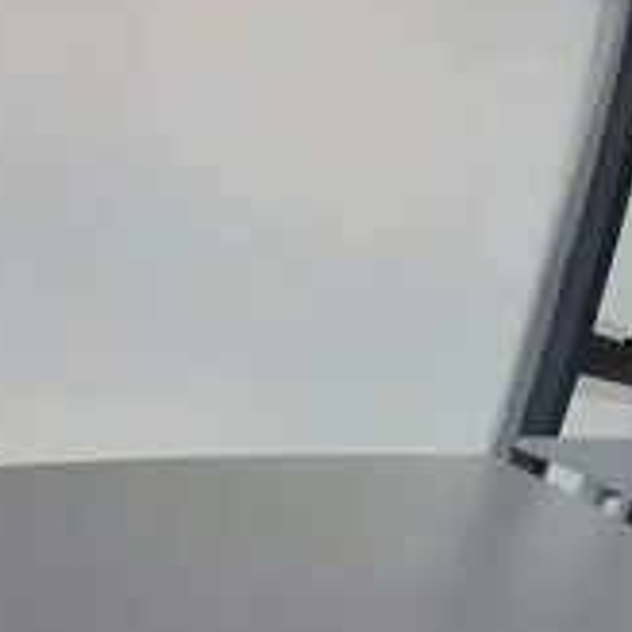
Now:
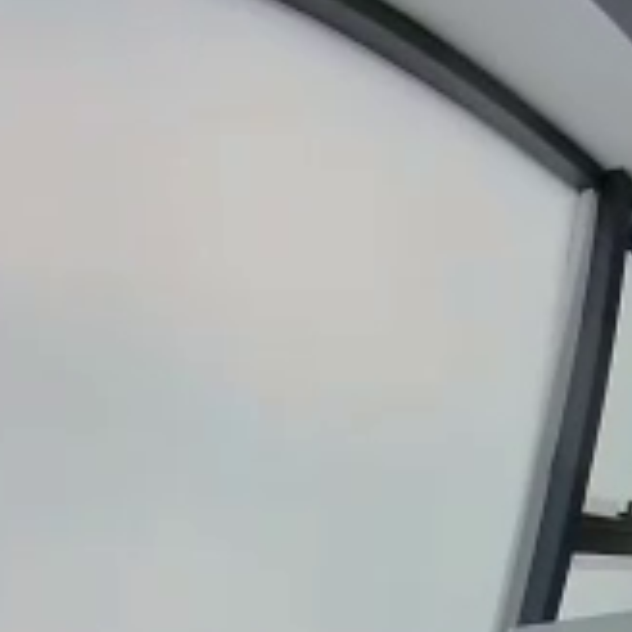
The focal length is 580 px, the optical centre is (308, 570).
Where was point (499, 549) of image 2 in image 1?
[501, 361]
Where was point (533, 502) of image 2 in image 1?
[541, 314]
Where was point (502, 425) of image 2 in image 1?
[514, 223]
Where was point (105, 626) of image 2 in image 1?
[60, 423]
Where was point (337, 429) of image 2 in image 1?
[330, 202]
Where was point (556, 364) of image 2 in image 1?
[576, 163]
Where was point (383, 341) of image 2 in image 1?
[387, 105]
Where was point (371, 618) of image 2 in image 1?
[361, 427]
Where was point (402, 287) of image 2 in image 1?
[412, 46]
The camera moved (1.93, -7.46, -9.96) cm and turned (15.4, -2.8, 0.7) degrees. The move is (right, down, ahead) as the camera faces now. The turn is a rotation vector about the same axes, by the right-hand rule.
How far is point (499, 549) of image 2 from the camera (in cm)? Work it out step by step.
Match in image 1: (501, 361)
Lens distortion: too large to triangulate
Depth ~ 133.8 cm
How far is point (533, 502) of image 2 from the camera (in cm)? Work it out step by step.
Match in image 1: (541, 314)
Lens distortion: too large to triangulate
Depth ~ 133.6 cm
